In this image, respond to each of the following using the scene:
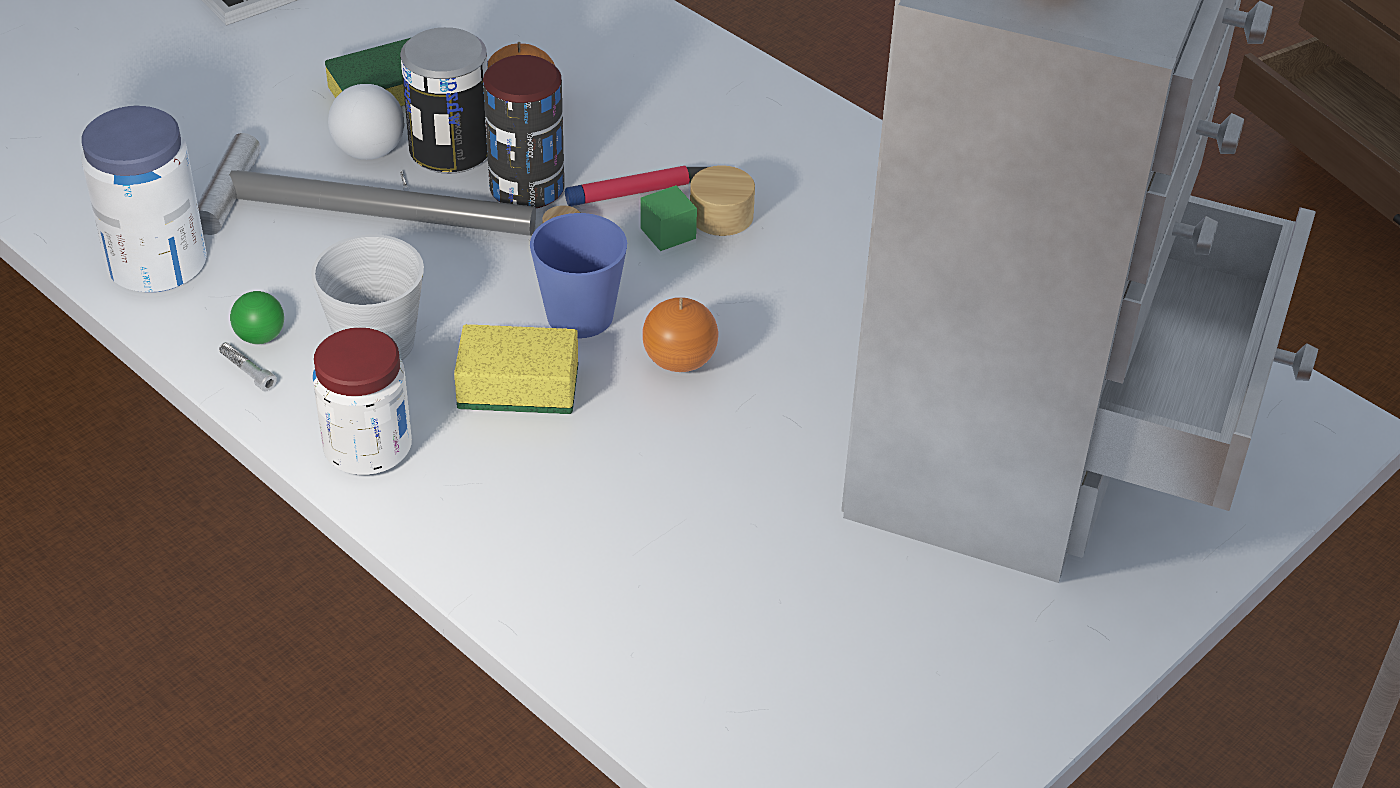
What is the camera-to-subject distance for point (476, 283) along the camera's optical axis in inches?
68.46

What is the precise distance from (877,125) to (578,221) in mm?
359

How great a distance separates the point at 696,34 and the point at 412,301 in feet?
1.706

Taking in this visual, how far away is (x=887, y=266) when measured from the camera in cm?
138.0

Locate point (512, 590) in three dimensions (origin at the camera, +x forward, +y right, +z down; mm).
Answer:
(1500, -135, 142)

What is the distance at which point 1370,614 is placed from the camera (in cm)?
243.5

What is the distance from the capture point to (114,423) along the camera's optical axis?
8.560ft

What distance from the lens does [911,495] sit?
151.5cm

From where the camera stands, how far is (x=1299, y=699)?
2.342 metres

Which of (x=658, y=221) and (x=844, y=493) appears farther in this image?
(x=658, y=221)

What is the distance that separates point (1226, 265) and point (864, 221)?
0.336 m

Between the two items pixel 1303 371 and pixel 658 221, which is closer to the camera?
pixel 1303 371

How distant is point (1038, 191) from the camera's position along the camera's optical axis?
129.3 centimetres

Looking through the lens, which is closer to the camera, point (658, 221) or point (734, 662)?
point (734, 662)

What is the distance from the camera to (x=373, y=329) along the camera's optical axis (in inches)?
60.99

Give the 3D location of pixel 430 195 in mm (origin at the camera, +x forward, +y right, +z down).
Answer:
(1781, -231, -170)

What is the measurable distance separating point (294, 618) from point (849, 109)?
924 mm
